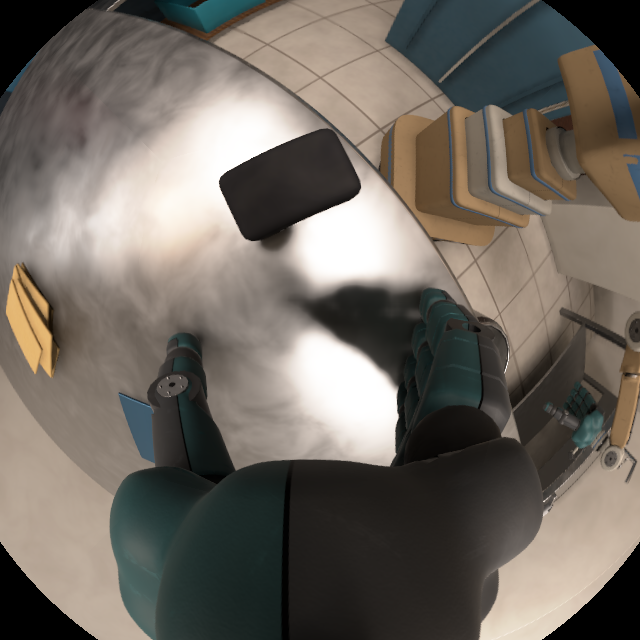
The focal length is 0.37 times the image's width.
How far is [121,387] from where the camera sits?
0.194 m

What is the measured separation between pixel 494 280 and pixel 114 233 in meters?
1.483

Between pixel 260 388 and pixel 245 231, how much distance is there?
0.436 feet

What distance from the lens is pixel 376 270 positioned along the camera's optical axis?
0.546ft

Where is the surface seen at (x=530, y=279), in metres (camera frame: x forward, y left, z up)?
(1.057, -1.345, 0.259)

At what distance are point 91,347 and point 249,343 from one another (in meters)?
0.204

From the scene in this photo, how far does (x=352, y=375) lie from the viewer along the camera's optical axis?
0.196 meters

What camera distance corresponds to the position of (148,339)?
17.6 cm

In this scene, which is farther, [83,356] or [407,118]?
[407,118]

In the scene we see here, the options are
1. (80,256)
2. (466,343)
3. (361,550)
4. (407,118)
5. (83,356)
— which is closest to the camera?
(361,550)

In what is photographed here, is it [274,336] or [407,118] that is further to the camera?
[407,118]

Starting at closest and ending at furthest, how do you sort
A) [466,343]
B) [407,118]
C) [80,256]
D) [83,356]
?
1. [466,343]
2. [80,256]
3. [83,356]
4. [407,118]

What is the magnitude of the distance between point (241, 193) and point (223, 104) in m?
0.096

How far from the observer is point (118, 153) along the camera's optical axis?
115 millimetres

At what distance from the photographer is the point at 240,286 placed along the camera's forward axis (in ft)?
0.543

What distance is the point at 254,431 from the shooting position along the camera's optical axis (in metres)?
0.215

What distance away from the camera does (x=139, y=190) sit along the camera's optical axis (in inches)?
5.18

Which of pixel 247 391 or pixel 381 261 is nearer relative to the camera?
pixel 381 261

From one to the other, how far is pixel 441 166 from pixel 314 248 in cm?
65.3

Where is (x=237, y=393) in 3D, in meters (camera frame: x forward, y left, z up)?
(0.198, 0.075, -0.067)

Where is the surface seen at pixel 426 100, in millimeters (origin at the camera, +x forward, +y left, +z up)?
(714, -531, 1094)

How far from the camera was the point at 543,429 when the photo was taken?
1.327m

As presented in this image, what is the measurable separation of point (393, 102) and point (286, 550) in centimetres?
131.8
